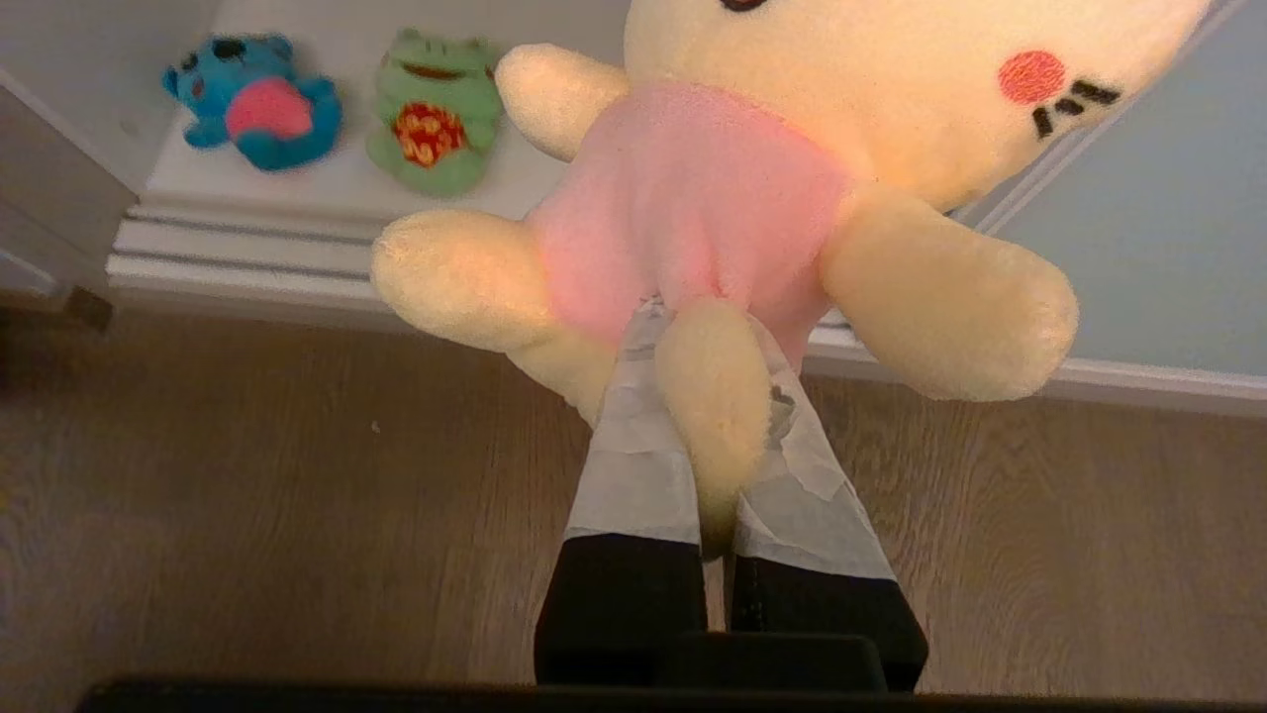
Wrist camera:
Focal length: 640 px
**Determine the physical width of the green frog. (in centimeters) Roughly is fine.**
About 12 cm

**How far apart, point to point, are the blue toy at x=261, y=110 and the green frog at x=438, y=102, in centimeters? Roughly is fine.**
About 17 cm

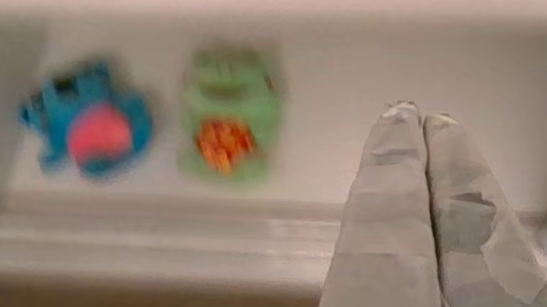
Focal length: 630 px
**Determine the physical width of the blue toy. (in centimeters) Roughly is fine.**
About 13 cm

